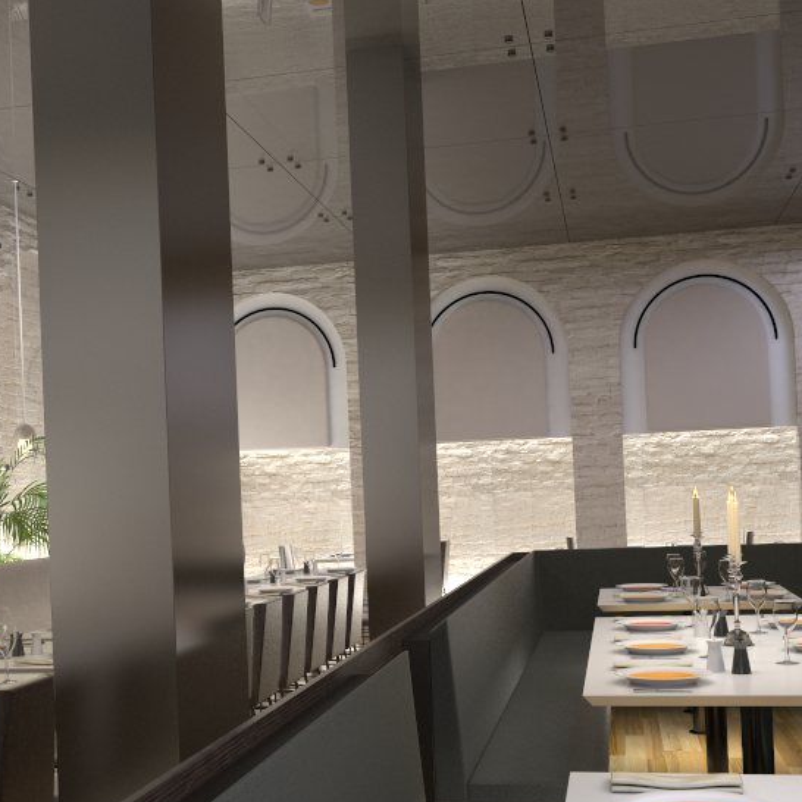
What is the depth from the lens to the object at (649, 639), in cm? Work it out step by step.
Edge pixels: (612, 639), (682, 639)
Physical size across the line of sight ~ 30.0 cm
Size in the image = 682 - 612 = 70 px
Focal length ~ 1300 px
Depth = focal length * physical size / size in the image = 1300 * 30.0 / 70 = 557.1 cm
